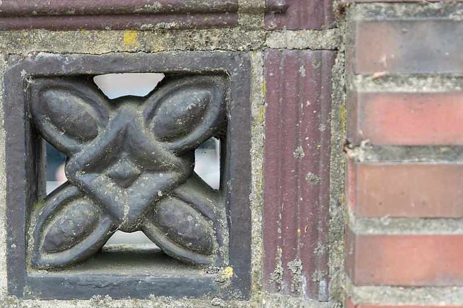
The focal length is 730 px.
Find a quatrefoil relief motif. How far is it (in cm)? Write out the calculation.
Location: (129, 169)
Edges: (32, 214), (223, 130)
Size in pixels = √((223 − 32)² + (214 − 130)²) = 209 px
Actual size ≈ 21.8 cm
Depth = focal length × actual size / size in pixels = 730 × 21.8 / 209 = 76.1 cm
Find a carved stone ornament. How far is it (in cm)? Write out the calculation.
Location: (128, 176)
Edges: (6, 207), (249, 147)
Size in pixels = √((249 − 6)² + (207 − 147)²) = 250 px
Actual size ≈ 26.2 cm
Depth = focal length × actual size / size in pixels = 730 × 26.2 / 250 = 76.5 cm
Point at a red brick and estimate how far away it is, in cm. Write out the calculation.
Location: (351, 184)
Edges: (351, 159), (351, 211)
Size in pixels = 211 − 159 = 52 px
Actual size ≈ 5.1 cm
Depth = focal length × actual size / size in pixels = 730 × 5.1 / 52 = 71.6 cm
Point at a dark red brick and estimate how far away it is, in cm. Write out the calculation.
Location: (298, 167)
Edges: (296, 294), (298, 51)
Size in pixels = √((298 − 296)² + (294 − 51)²) = 243 px
Actual size ≈ 24.7 cm
Depth = focal length × actual size / size in pixels = 730 × 24.7 / 243 = 74.2 cm
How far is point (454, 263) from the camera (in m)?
0.701
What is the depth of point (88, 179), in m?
0.765
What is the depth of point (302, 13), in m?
0.729
